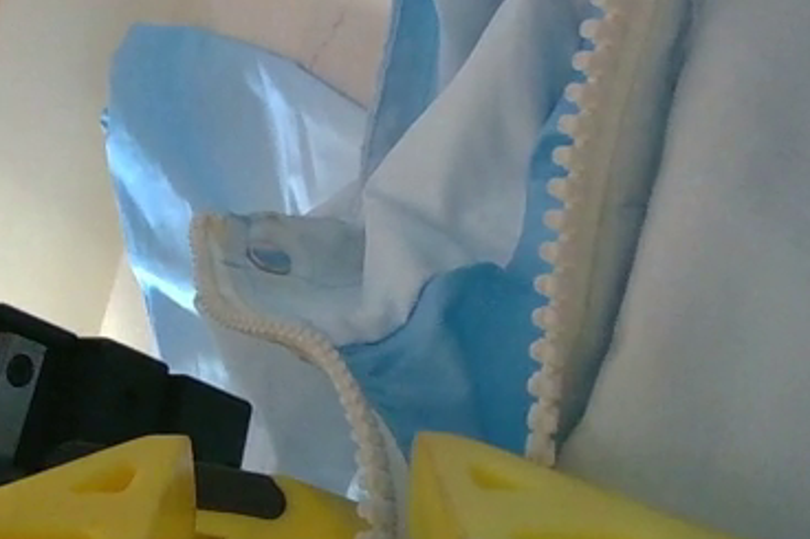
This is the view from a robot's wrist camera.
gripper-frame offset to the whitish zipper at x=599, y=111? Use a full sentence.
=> For the jaws to reach the whitish zipper at x=599, y=111, they need to travel 0.038 m right, 0.028 m up and 0.035 m forward.
